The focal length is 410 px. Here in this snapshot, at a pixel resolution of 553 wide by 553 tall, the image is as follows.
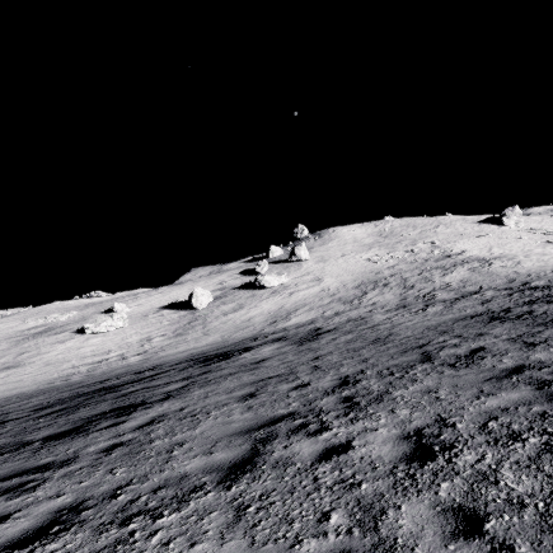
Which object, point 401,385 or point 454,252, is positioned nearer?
point 401,385

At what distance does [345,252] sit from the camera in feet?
186

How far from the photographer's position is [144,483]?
16.4ft

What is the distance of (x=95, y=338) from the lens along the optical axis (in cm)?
3558

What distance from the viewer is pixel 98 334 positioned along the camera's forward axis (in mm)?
36423

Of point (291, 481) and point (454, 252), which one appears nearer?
point (291, 481)

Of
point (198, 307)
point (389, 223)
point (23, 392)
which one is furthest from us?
point (389, 223)

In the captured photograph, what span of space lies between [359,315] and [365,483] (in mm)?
21230

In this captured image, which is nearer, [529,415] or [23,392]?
[529,415]

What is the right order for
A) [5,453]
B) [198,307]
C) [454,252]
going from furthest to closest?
1. [454,252]
2. [198,307]
3. [5,453]

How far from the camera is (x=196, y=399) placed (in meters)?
9.79

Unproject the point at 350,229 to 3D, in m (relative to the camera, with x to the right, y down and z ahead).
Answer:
(13.93, -8.73, 77.11)

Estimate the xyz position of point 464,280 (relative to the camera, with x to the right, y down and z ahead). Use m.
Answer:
(13.60, 0.34, 29.44)

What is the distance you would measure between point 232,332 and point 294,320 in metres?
4.77

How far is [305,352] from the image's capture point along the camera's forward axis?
14.5 metres

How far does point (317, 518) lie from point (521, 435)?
2.46 m

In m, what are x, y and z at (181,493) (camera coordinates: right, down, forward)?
(-1.06, 2.42, 4.47)

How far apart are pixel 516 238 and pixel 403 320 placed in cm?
4519

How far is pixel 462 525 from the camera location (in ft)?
9.79

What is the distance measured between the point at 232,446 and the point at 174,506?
1.62 m

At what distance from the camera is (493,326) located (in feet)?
39.6

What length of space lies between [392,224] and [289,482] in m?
75.7

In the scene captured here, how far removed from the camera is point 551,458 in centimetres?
374
